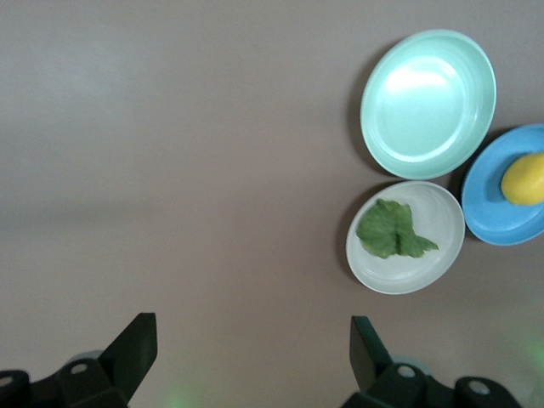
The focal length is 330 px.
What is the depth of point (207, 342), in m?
0.575
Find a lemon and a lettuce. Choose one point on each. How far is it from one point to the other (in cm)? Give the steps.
Lemon: at (524, 178), depth ~ 48.9 cm
Lettuce: at (391, 230), depth ~ 51.6 cm
Difference across the image ~ 20.6 cm
Depth difference = 51.6 - 48.9 = 2.7 cm
Straight-line distance = sqrt(difference across the image**2 + depth difference**2) = sqrt(20.6**2 + 2.7**2) = 20.8 cm
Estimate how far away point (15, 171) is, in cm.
44.4
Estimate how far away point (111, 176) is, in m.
0.461
